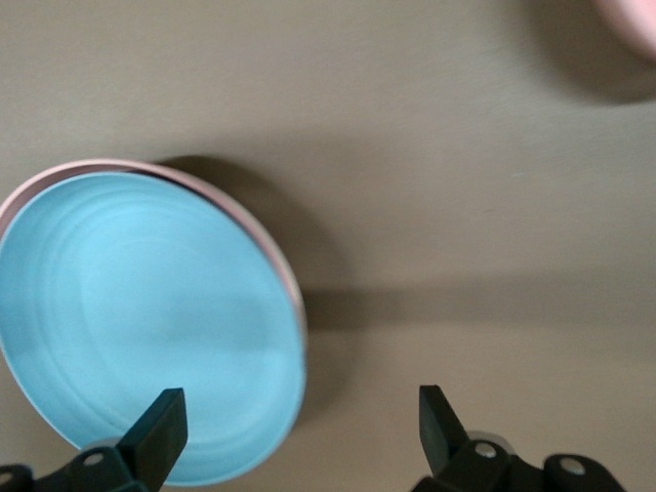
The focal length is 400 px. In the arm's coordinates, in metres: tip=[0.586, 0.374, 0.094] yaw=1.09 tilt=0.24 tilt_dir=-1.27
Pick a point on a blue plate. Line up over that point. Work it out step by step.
Blue plate: pixel (144, 328)
Going straight down, the gripper lands at: (336, 304)
Gap right in the image: about -0.117 m
Gap up in the image: about -0.012 m
Image right, in the arm's axes = (cos(yaw), sin(yaw)) = (cos(1.09), sin(1.09)) = (0.462, 0.887)
Image up, in the arm's axes = (-sin(yaw), cos(yaw)) = (-0.887, 0.462)
Move = gap right * image right + gap up * image up = -0.117 * (0.462, 0.887) + (-0.012) * (-0.887, 0.462) = (-0.043, -0.109) m
Target = tip + move = (0.586, 0.374) + (-0.043, -0.109) = (0.543, 0.265) m
Length of the move = sqrt((-0.043)^2 + (-0.109)^2) = 0.117 m
Lined up to begin with (within 0.02 m)? 0.117 >= 0.02, so no
